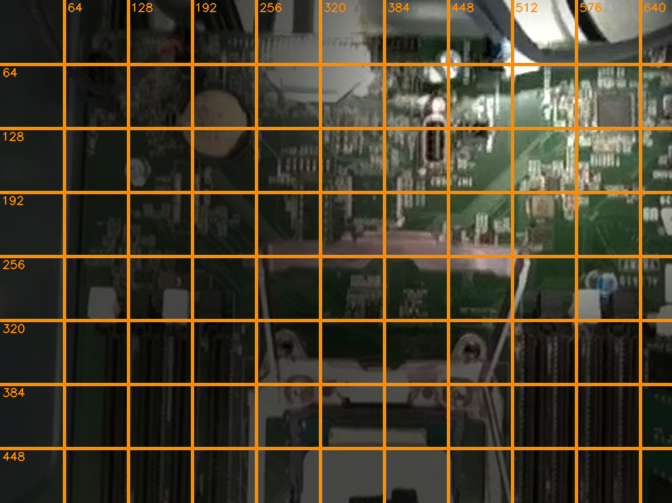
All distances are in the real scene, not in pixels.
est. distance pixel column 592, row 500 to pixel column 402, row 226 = 99 millimetres
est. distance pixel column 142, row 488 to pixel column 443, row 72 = 154 millimetres
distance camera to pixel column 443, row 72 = 207 millimetres
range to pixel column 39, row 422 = 185 millimetres
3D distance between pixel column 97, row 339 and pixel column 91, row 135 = 62 millimetres
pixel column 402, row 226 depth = 204 millimetres
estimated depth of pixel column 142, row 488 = 199 millimetres
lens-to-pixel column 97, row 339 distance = 202 millimetres
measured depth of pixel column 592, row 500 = 197 millimetres
